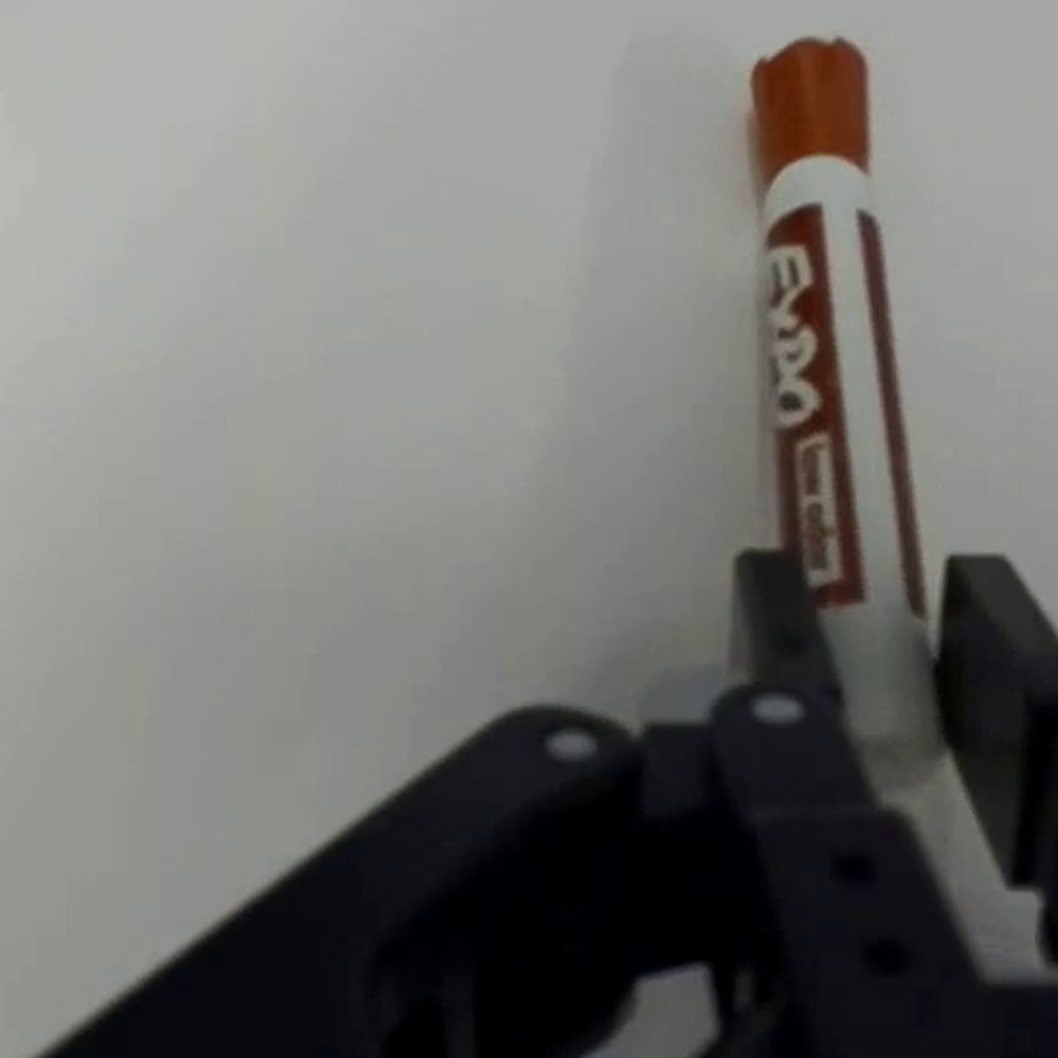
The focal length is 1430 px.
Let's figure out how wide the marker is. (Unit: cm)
1.7

